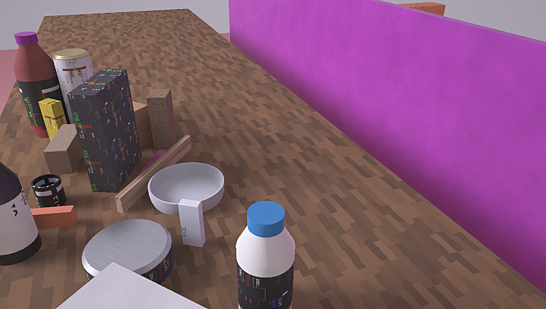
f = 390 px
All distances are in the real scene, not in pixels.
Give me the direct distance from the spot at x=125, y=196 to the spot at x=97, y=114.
4.1 inches
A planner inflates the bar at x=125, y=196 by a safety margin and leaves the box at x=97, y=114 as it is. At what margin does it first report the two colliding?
1.0 inches
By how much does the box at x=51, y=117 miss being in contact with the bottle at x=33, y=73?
0.2 inches
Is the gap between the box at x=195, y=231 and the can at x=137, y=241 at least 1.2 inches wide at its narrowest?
no
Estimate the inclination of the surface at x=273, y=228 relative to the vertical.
0°
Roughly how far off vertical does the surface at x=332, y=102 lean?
0°
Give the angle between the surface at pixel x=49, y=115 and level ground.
90°
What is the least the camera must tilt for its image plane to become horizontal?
60°
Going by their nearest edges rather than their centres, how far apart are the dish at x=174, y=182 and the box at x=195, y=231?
1.5 inches
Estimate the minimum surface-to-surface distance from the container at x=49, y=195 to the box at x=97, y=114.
1.2 inches
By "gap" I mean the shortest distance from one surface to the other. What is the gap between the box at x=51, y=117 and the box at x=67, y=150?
0.4 inches
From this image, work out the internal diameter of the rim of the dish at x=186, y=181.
3.7 inches
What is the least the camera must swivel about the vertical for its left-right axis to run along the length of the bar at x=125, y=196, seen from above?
72°
